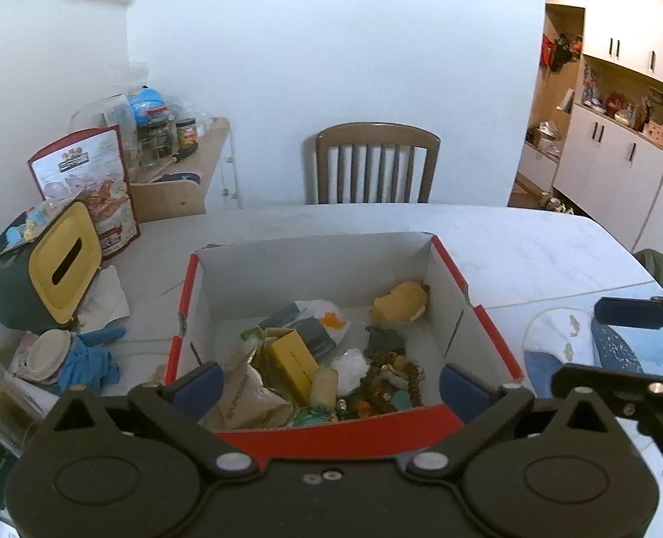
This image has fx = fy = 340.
### How far back from the lens is point column 406, row 89?
110.6 centimetres

### From the camera's point of view, which is nearer: the yellow tissue holder at pixel column 65, row 262 or the white tabletop at pixel column 520, row 251?
the yellow tissue holder

### Let me know how far beyond the red box at pixel column 341, row 433 the blue glove at pixel column 90, row 363 sits along the viewing direction.
10.1 centimetres

### whats closer to the camera point column 355, row 74 or point column 348, row 239
point column 348, row 239

### Estimate depth: point column 542, row 88.
234.5 centimetres

